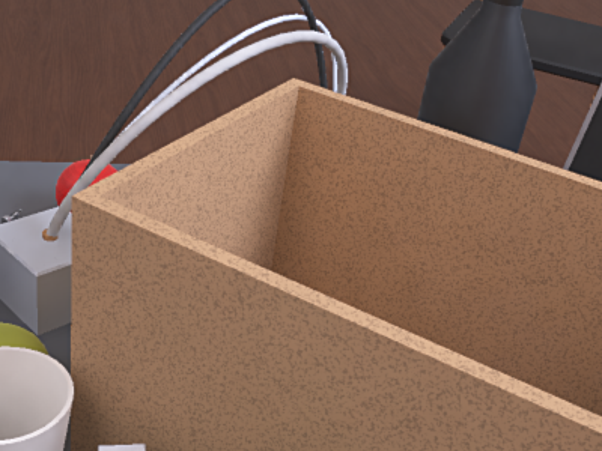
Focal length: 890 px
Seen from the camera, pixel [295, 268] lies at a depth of 773 millimeters.
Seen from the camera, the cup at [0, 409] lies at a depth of 583 millimeters.
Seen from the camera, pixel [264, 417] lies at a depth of 502 millimeters.
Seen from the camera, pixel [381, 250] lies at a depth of 722 millimeters.
